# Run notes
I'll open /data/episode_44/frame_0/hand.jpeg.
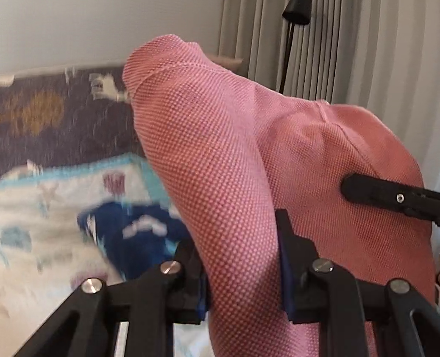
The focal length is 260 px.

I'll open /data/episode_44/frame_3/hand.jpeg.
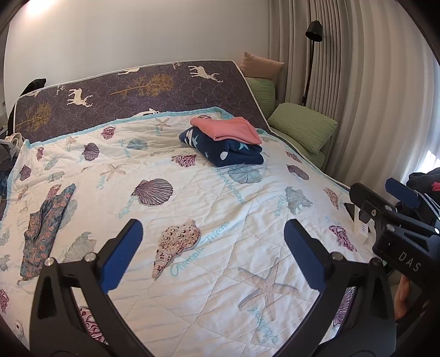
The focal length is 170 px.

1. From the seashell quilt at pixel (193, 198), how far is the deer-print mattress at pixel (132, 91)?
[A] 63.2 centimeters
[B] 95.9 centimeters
B
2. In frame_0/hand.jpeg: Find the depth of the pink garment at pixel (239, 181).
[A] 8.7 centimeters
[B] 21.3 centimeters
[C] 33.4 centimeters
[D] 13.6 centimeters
A
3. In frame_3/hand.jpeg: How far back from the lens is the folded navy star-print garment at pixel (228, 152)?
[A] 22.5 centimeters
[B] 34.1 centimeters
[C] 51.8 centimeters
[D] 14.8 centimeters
C
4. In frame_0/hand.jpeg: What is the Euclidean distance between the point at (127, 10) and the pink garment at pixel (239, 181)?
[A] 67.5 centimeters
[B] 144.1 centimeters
B
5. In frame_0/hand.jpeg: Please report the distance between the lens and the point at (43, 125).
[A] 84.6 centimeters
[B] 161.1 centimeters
A
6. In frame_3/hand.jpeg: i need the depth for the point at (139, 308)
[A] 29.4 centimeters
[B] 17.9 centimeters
B
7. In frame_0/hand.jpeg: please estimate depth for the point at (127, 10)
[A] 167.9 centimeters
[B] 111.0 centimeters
B
